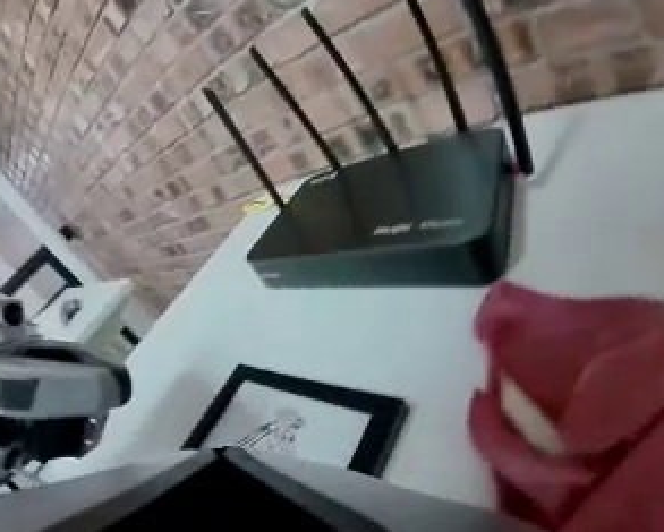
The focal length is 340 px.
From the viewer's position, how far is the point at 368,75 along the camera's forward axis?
0.457 metres

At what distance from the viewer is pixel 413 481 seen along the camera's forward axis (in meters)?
0.169

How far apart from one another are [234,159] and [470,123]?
0.435 m

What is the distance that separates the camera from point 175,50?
514mm

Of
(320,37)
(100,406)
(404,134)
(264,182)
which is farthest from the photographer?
(404,134)

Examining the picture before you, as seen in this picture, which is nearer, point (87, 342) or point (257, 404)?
point (257, 404)

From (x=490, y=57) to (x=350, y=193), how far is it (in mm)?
180

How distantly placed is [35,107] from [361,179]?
1.134 m

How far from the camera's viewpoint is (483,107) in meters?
0.430

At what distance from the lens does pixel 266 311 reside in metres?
0.355

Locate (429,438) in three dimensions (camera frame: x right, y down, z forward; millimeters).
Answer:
(58, 94, 185)

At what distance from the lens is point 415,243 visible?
25.2 centimetres

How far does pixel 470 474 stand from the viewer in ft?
0.525

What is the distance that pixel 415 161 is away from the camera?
1.145ft

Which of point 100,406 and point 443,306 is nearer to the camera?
point 100,406

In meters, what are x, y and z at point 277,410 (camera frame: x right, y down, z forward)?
(-0.035, 0.105, 0.234)

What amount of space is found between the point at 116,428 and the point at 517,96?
617 mm
